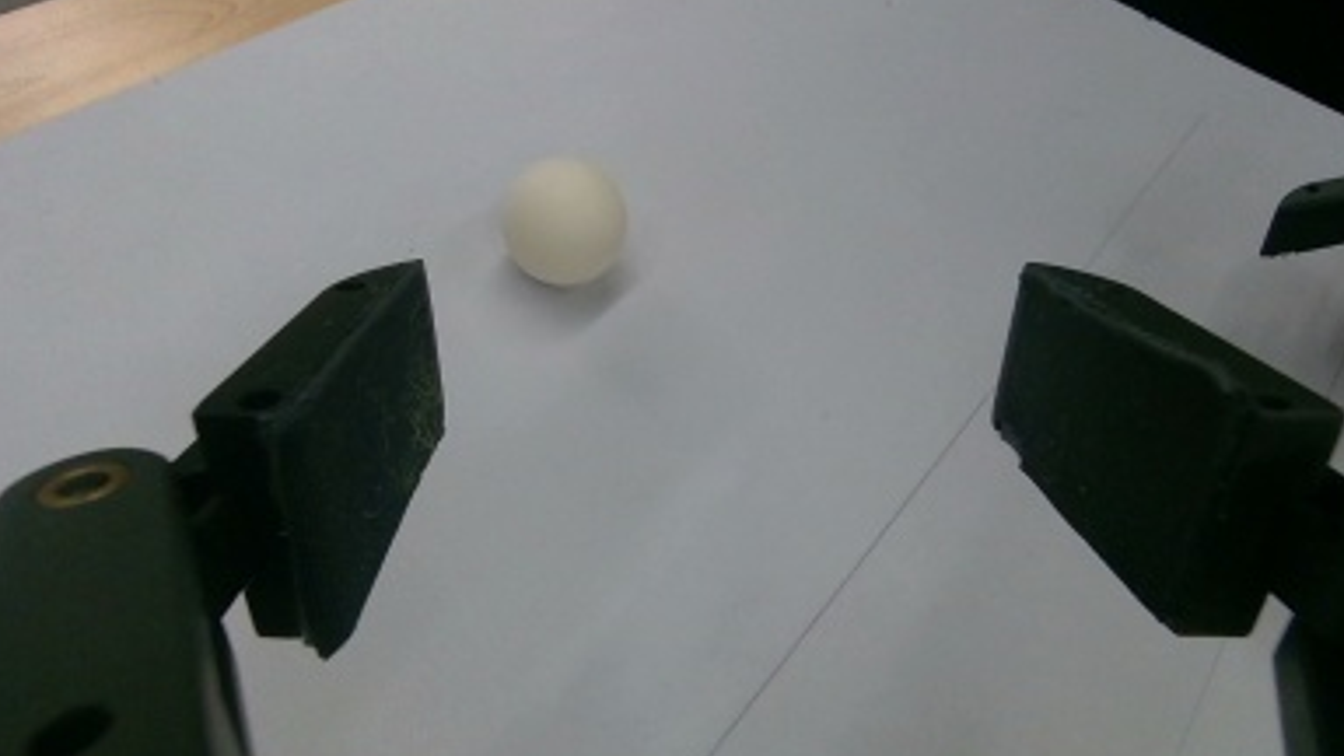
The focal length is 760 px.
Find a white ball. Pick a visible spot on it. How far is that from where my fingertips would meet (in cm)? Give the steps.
Where the fingertips would meet: at (704, 341), depth ≈ 10.8 cm
White ball: at (565, 208), depth ≈ 22.5 cm
Ahead = object depth - fingertip depth = 22.5 - 10.8 = 11.7 cm
Right of the fingertips ≈ -3.6 cm
Down from the fingertips ≈ -4.5 cm
Distance = √(ahead² + right² + down²) = √(11.7² + (-3.6)² + (-4.5)²) = 13.0 cm
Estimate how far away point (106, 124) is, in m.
0.27
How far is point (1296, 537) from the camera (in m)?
0.07
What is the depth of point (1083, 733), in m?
0.20
